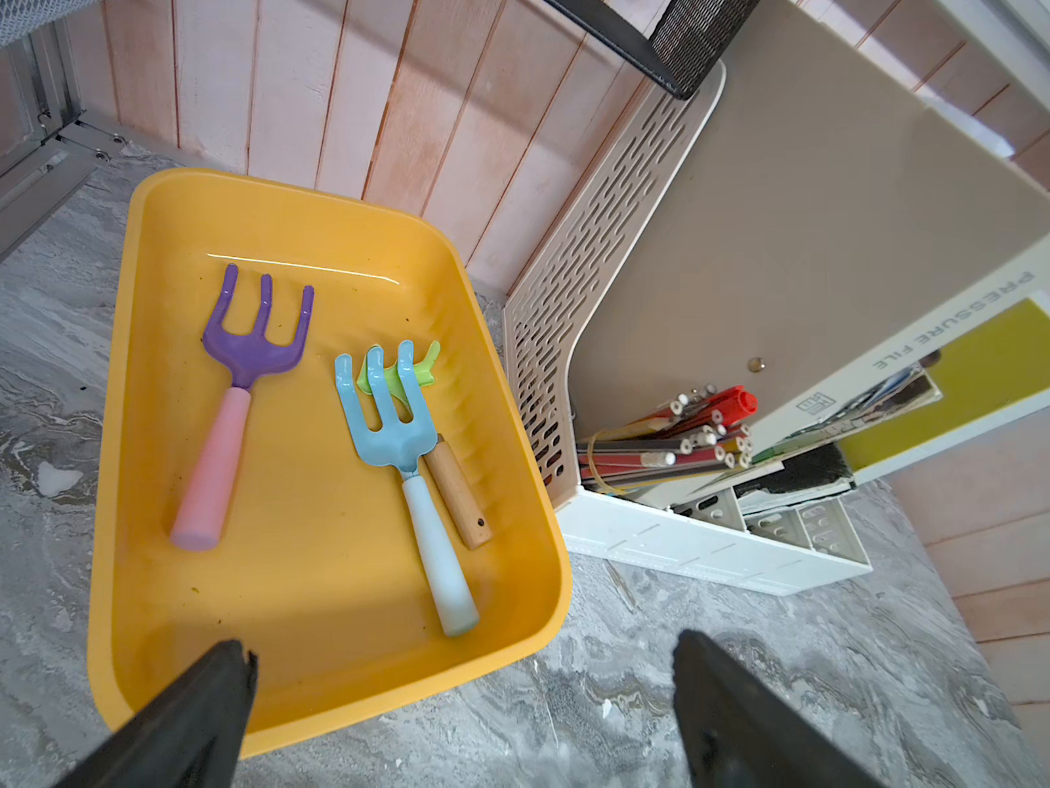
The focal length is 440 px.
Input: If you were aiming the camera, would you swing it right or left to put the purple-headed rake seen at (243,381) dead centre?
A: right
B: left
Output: B
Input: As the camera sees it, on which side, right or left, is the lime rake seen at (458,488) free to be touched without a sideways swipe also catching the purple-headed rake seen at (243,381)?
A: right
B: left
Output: A
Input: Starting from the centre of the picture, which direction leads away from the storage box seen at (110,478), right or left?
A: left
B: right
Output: B
